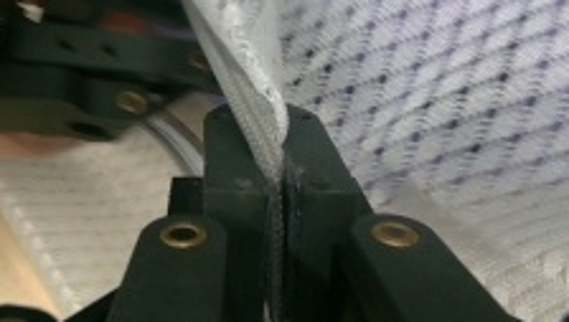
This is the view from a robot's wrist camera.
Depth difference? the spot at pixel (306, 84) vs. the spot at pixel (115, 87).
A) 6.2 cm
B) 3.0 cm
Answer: A) 6.2 cm
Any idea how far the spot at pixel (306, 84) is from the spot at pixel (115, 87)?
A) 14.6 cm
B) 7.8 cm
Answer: B) 7.8 cm
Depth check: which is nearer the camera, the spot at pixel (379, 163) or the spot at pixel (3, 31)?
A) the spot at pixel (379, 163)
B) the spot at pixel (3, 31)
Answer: B) the spot at pixel (3, 31)
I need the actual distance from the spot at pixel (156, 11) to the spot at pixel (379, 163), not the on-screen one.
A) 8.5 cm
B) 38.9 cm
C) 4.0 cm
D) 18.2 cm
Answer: A) 8.5 cm
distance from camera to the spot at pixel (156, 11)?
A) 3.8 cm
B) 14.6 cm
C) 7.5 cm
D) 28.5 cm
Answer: B) 14.6 cm
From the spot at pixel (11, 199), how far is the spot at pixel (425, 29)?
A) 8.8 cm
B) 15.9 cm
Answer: B) 15.9 cm
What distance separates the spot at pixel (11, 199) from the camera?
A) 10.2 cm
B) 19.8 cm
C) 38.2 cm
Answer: B) 19.8 cm
